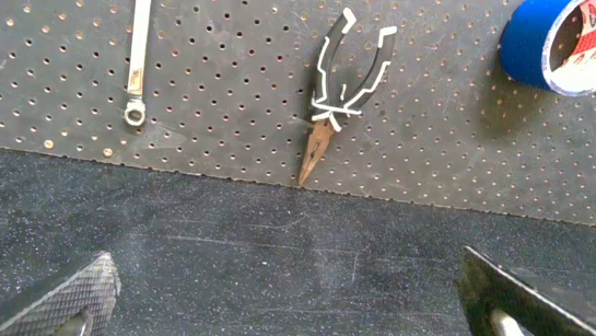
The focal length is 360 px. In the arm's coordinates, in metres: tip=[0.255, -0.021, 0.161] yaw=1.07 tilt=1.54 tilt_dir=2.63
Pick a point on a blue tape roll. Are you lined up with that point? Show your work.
Blue tape roll: at (539, 16)
Spot straight below the gripper: below the image
Error right in the image ≈ 0.199 m
Error up in the image ≈ 0.264 m
Image right, in the arm's axes = (cos(yaw), sin(yaw)) = (cos(1.07), sin(1.07)) = (0.480, 0.877)
Image up, in the arm's axes = (-sin(yaw), cos(yaw)) = (-0.877, 0.480)
Move = error right × image right + error up × image up = 0.199 × (0.480, 0.877) + 0.264 × (-0.877, 0.480) = (-0.136, 0.301) m
Target = tip + move = (0.255, -0.021) + (-0.136, 0.301) = (0.119, 0.280) m
Length of the move = √((-0.136)² + 0.301²) = 0.330 m
Lined up (within 0.02 m)? 0.330 ≥ 0.02, so no
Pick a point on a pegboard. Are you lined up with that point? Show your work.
Pegboard: at (468, 140)
Spot straight below the gripper: below the image
Error right in the image ≈ 0.206 m
Error up in the image ≈ 0.273 m
Image right, in the arm's axes = (cos(yaw), sin(yaw)) = (cos(1.07), sin(1.07)) = (0.480, 0.877)
Image up, in the arm's axes = (-sin(yaw), cos(yaw)) = (-0.877, 0.480)
Move = error right × image right + error up × image up = 0.206 × (0.480, 0.877) + 0.273 × (-0.877, 0.480) = (-0.141, 0.312) m
Target = tip + move = (0.255, -0.021) + (-0.141, 0.312) = (0.114, 0.291) m
Length of the move = √((-0.141)² + 0.312²) = 0.342 m
Lined up (within 0.02 m)? 0.342 ≥ 0.02, so no
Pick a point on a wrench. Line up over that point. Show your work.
Wrench: at (136, 109)
Spot straight below the gripper: below the image
Error right in the image ≈ -0.128 m
Error up in the image ≈ 0.228 m
Image right, in the arm's axes = (cos(yaw), sin(yaw)) = (cos(1.07), sin(1.07)) = (0.480, 0.877)
Image up, in the arm's axes = (-sin(yaw), cos(yaw)) = (-0.877, 0.480)
Move = error right × image right + error up × image up = -0.128 × (0.480, 0.877) + 0.228 × (-0.877, 0.480) = (-0.261, -0.003) m
Target = tip + move = (0.255, -0.021) + (-0.261, -0.003) = (-0.006, -0.024) m
Length of the move = √((-0.261)² + (-0.003)²) = 0.261 m
Already lined up (within 0.02 m)? 0.261 ≥ 0.02, so no
